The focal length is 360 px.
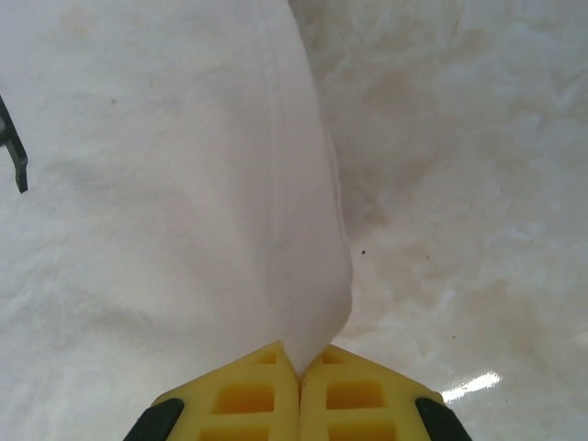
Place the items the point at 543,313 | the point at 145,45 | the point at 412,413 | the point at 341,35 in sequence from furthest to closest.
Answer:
the point at 145,45, the point at 341,35, the point at 543,313, the point at 412,413

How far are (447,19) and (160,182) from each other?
0.193m

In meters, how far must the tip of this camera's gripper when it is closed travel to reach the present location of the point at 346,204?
0.122

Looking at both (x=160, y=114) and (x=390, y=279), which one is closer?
(x=390, y=279)

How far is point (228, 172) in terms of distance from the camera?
0.218m

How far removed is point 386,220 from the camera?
0.652 feet

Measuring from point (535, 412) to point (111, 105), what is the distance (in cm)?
29.9

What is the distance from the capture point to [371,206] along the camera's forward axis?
0.658ft

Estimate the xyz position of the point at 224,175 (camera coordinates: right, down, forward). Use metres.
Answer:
(-0.042, -0.030, 0.218)

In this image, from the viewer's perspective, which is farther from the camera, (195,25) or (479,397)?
(195,25)

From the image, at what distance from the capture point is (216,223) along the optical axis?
0.218 meters

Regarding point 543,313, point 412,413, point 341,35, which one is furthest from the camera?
point 341,35

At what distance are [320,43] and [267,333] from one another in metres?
0.172

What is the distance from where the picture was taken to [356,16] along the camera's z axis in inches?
8.27

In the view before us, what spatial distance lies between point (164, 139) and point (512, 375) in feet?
0.776

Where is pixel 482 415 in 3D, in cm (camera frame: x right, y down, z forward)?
(9.7, 9.8, 18.3)

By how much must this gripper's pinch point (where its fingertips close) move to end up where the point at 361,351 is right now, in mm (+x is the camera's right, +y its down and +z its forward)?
(36, 33, 102)

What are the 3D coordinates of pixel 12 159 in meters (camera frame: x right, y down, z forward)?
(-0.191, -0.044, 0.242)

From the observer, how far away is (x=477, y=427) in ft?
0.601

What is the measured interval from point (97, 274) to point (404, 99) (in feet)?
0.704

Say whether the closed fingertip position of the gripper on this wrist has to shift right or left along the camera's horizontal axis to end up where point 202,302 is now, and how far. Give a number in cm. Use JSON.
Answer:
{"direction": "left", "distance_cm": 5.5}

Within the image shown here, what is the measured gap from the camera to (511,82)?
19.3 cm

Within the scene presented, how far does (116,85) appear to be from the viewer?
23.3 cm

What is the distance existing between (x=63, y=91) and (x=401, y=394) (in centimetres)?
27.4

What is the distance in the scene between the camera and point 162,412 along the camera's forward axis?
0.198ft

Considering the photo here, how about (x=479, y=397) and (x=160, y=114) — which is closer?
(x=479, y=397)

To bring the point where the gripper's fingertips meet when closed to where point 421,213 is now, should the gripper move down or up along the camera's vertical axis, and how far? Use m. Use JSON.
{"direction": "up", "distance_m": 0.041}
